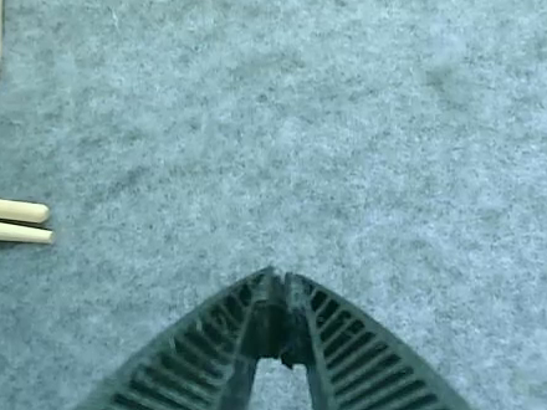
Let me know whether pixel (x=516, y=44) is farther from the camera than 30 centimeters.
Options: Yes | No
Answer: No
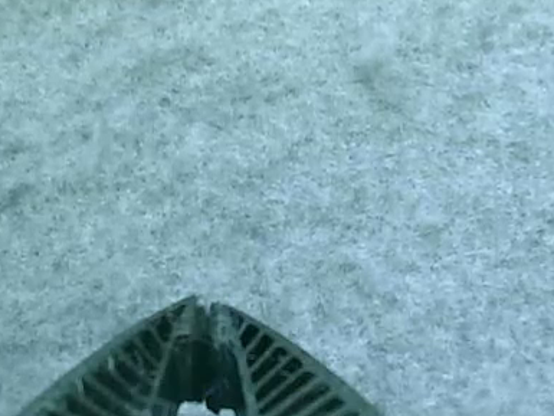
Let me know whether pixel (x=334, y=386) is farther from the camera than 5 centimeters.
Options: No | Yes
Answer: Yes
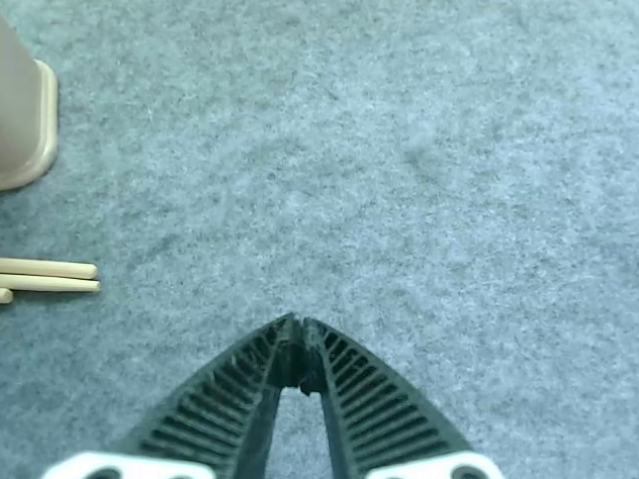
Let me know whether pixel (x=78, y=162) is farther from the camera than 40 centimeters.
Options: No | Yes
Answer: No
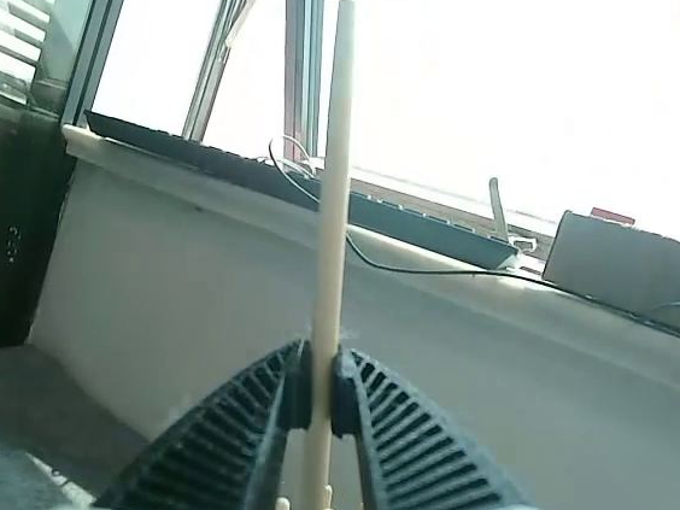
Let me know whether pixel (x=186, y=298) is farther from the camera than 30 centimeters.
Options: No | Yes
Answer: Yes
